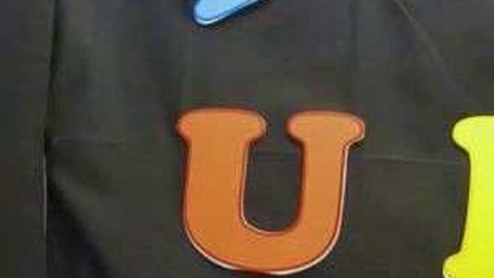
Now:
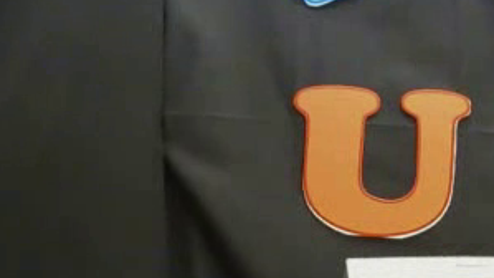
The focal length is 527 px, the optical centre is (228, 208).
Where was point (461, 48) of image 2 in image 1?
[360, 64]
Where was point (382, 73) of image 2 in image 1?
[271, 94]
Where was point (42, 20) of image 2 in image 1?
out of view
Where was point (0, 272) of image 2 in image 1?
out of view
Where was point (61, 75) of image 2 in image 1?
out of view
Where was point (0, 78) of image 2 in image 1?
out of view
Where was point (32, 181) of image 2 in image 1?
out of view
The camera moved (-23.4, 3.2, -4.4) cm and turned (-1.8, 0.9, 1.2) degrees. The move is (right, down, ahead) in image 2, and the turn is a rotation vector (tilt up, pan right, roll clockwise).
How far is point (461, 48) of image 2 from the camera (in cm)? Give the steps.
Match in image 1: (360, 64)
Lens distortion: too large to triangulate
Estimated depth ~ 86.8 cm
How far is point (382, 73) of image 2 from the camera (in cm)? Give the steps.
Match in image 1: (271, 94)
Lens distortion: too large to triangulate
Estimated depth ~ 92.5 cm
